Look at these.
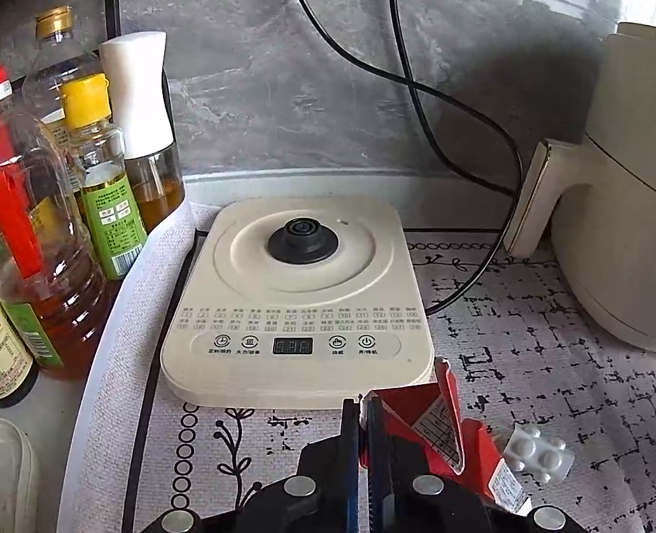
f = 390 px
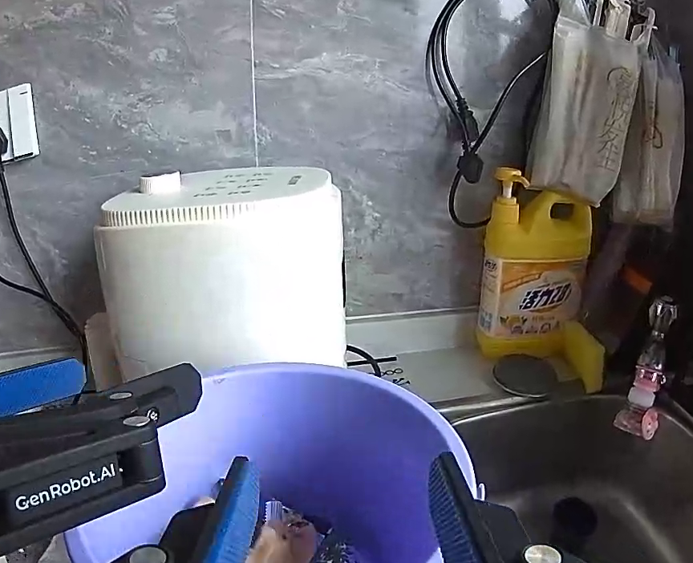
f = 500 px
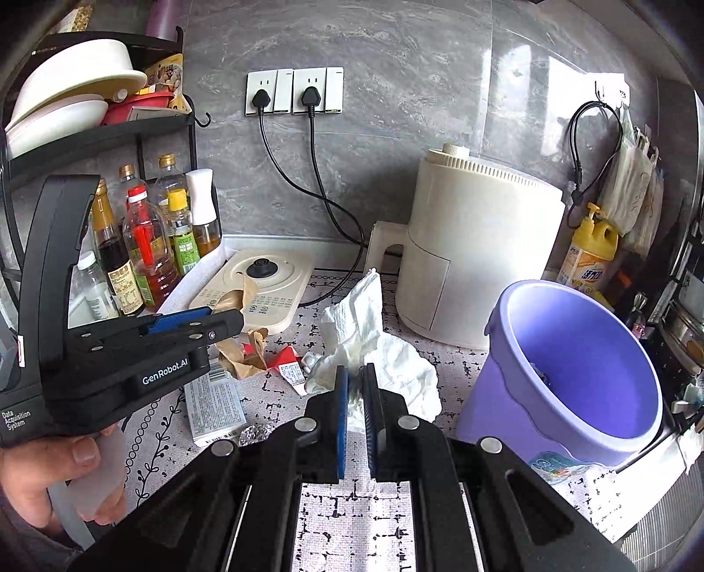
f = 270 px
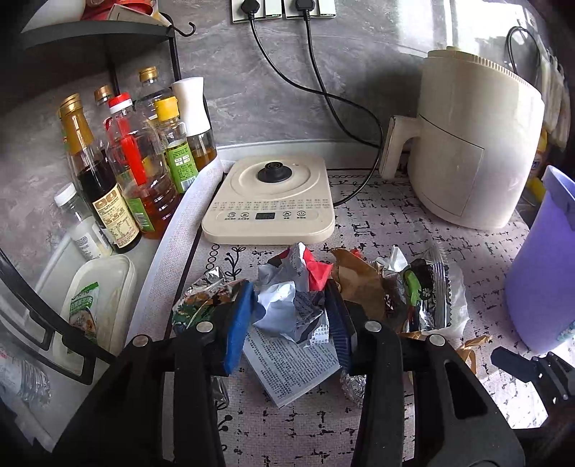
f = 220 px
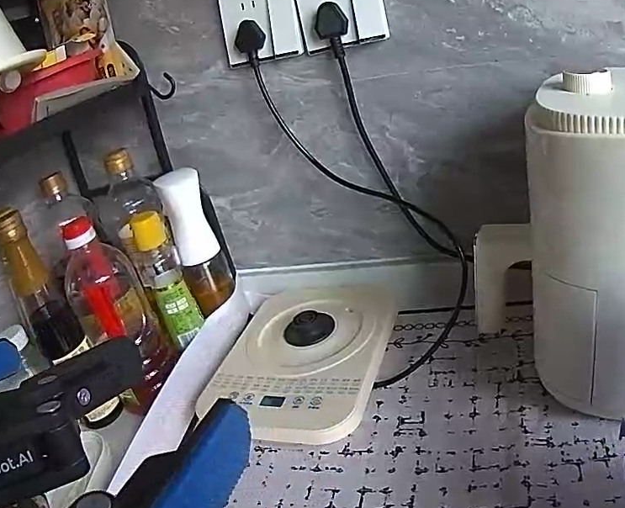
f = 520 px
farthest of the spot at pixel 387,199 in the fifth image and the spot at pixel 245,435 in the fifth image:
The spot at pixel 387,199 in the fifth image
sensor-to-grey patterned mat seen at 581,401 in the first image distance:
22.1 centimetres
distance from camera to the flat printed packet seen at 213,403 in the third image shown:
25.3 centimetres
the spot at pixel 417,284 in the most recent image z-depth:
58.8 centimetres
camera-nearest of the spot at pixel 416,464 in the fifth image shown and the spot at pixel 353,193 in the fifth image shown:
The spot at pixel 416,464 in the fifth image shown
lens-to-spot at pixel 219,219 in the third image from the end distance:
49.2 centimetres
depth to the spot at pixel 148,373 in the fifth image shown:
53.0 centimetres
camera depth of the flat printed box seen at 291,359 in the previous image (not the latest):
15.0 centimetres
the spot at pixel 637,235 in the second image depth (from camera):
61.0 centimetres
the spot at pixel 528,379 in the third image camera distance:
13.0 centimetres
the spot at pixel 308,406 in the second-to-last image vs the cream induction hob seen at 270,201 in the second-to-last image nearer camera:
The spot at pixel 308,406 in the second-to-last image
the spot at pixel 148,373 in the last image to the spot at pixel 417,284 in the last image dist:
32.1 centimetres
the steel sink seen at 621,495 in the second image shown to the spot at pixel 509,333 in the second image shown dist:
26.3 centimetres
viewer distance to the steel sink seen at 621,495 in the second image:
51.7 centimetres
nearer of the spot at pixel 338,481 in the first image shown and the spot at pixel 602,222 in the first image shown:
The spot at pixel 338,481 in the first image shown
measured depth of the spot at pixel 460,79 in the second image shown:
55.5 centimetres
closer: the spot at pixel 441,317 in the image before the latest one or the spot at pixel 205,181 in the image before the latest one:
The spot at pixel 441,317 in the image before the latest one
